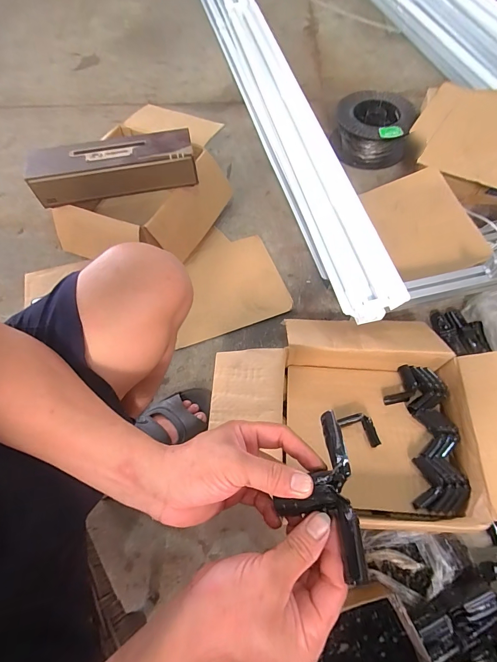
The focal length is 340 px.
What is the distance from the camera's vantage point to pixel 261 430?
0.32 metres

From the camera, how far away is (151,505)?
28.5 centimetres

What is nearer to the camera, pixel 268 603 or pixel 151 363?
pixel 268 603

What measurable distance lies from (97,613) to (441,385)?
0.66 meters

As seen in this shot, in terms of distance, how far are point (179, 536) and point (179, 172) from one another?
0.77 metres

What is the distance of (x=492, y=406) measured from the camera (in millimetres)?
586

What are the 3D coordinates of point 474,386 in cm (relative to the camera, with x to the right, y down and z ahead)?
(40.1, 10.0, 60.9)

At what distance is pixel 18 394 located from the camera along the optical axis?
0.29 m

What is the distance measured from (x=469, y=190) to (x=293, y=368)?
0.73 metres

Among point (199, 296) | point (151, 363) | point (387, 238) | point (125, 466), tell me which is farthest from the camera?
point (387, 238)

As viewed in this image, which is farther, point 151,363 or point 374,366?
point 374,366

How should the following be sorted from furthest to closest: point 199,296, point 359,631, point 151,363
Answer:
point 199,296, point 359,631, point 151,363

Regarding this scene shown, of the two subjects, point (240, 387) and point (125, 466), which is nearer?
point (125, 466)

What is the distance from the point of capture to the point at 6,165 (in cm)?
118.8

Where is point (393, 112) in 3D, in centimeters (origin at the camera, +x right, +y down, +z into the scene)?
(44.2, -66.9, 104.8)

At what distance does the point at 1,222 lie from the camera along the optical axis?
3.378 feet

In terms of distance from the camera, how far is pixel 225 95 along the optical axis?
4.141 ft

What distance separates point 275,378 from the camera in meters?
0.61

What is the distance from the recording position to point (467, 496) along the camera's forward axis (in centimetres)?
58.4

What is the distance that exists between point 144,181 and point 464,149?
0.85 m

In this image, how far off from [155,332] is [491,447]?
1.870ft

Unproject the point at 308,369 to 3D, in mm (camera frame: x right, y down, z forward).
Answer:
(127, 80, 719)

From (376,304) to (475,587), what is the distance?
1.575ft
